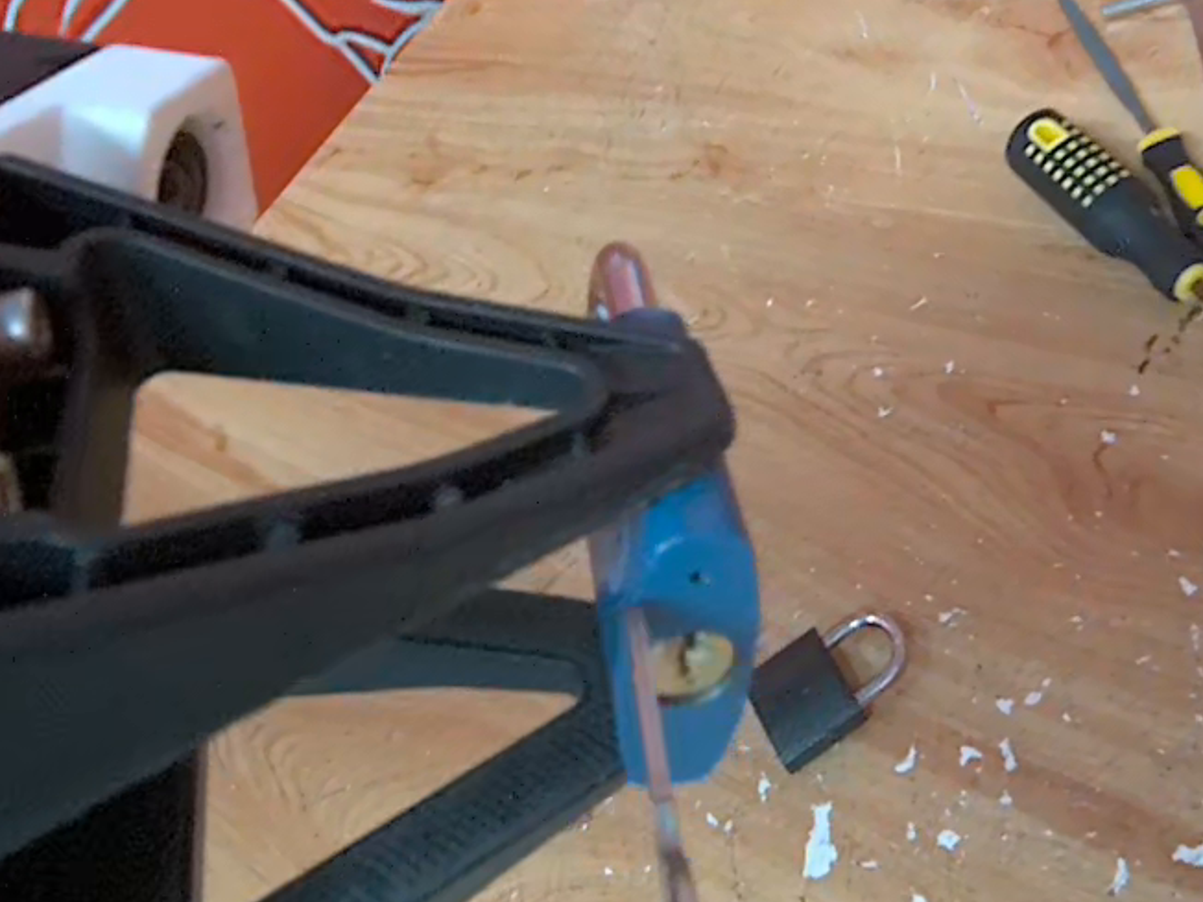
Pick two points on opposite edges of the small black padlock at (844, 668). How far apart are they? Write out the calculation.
Real size ≈ 5.2 cm
Edge pixels: (763, 727), (900, 629)
Apparent size = √((900 - 763)² + (727 - 629)²) = 168 px
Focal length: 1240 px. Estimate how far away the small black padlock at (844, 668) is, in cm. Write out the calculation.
Depth = focal length · real size / apparent size = 1240 · 5.2 / 168 = 38.4 cm
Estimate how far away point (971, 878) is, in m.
0.333
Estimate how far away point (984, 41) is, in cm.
55.6
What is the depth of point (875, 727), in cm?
37.2
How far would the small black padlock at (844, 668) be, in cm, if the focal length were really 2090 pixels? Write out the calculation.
Depth = focal length · real size / apparent size = 2090 · 5.2 / 168 = 64.7 cm
